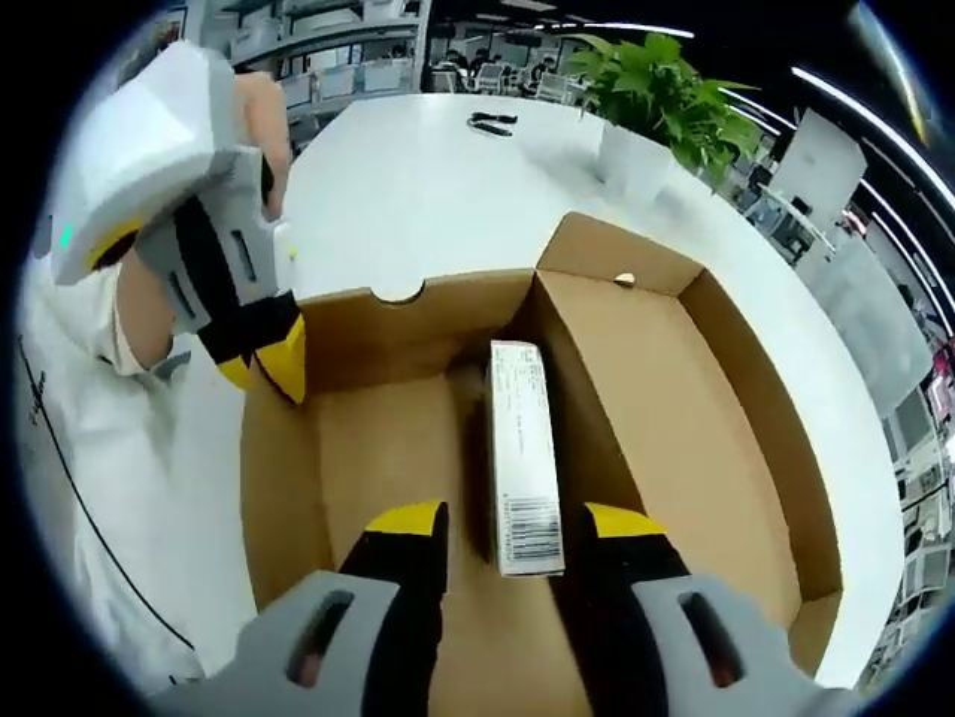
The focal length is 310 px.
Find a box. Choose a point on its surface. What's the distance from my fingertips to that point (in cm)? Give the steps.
Where the fingertips would meet: at (528, 491), depth ≈ 12.8 cm
Box: at (525, 511), depth ≈ 12.0 cm
Ahead = object depth − fingertip depth = 12.0 − 12.8 = -0.8 cm
Right of the fingertips ≈ -0.1 cm
Down from the fingertips ≈ 0.6 cm
Distance = √(ahead² + right² + down²) = √((-0.8)² + (-0.1)² + 0.6²) = 1.0 cm
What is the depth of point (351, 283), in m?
0.268
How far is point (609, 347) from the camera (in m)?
0.150
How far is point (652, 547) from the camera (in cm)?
7.3
